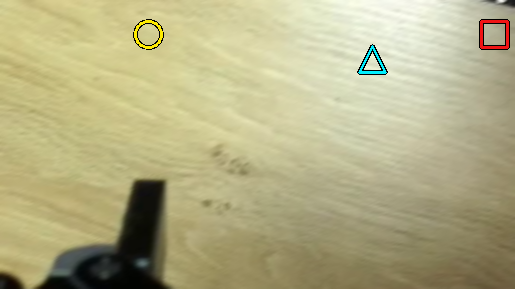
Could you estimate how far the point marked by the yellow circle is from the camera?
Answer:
~38.5 cm
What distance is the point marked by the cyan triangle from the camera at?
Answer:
~37.1 cm
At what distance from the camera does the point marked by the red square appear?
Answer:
~36.3 cm
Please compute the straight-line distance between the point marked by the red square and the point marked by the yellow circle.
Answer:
~18.8 cm
